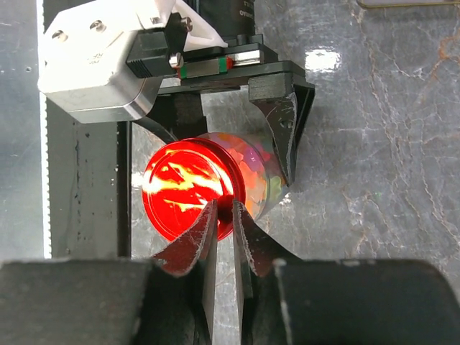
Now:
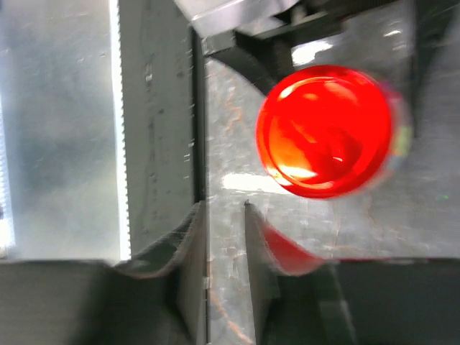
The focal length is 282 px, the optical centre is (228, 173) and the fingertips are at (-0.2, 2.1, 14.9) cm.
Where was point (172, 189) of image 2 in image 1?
[97, 211]
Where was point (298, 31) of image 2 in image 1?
[196, 89]
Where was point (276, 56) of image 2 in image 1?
[176, 108]
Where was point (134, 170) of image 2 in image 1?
[57, 191]
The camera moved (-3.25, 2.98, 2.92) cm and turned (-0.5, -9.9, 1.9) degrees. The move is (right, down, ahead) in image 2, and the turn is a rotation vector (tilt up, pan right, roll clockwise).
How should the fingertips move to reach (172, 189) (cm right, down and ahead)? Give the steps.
Match in image 1: (97, 211)
Lens distortion: small
Without the rotation = (97, 211) rotated by (0.5, 9.9, -1.9) degrees = (154, 210)
Disparity in y = 210 − 189 = 21 px
Pixels from centre = 210 − 173 = 37 px
Depth = (focal length × move down − pixels from centre × move ahead) / disparity = (282 × 2.98 − 37 × 2.92) / 21 = (840.36 − 108.04) / 21 = 732.32 / 21 = 34.9 cm
Right of the camera = (x − centre x) × depth / focal length = (172 − 228) × 34.9 / 282 = -6.9 cm
Down from the camera = (y − centre y) × depth / focal length = (189 − 173) × 34.9 / 282 = 2.0 cm
From the fingertips = (right, down, depth) − fingertips = (-6.9, 2.0, 34.9) − (-0.2, 2.1, 14.9) = (-6.7, -0.1, 20.0) cm
Would closing now pinch that exact spot? no
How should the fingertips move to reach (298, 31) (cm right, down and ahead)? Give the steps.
Match in image 1: (196, 89)
Lens distortion: small
Without the rotation = (196, 89) rotated by (0.5, 9.9, -1.9) degrees = (242, 87)
Disparity in x = 242 − 298 = -56 px
Pixels from centre = 242 − 228 = 14 px
Depth = (focal length × move right − pixels from centre × move ahead) / disparity = (282 × (-3.25) − 14 × 2.92) / (-56) = (-916.5 − 40.88) / (-56) = -957.38 / (-56) = 17.1 cm
Right of the camera = (x − centre x) × depth / focal length = (298 − 228) × 17.1 / 282 = 4.2 cm
Down from the camera = (y − centre y) × depth / focal length = (31 − 173) × 17.1 / 282 = -8.6 cm
From the fingertips = (right, down, depth) − fingertips = (4.2, -8.6, 17.1) − (-0.2, 2.1, 14.9) = (4.4, -10.7, 2.2) cm
Would closing now pinch that exact spot? no
